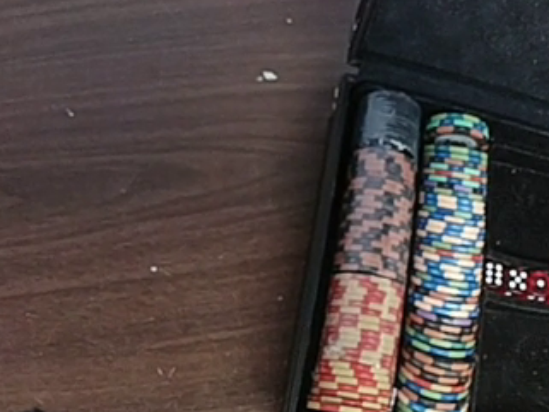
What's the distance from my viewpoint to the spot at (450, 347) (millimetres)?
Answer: 275 millimeters
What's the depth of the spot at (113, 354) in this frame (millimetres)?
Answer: 293 millimeters
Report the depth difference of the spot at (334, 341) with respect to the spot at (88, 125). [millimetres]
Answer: -64 millimeters
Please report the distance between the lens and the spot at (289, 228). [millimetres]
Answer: 329 millimeters
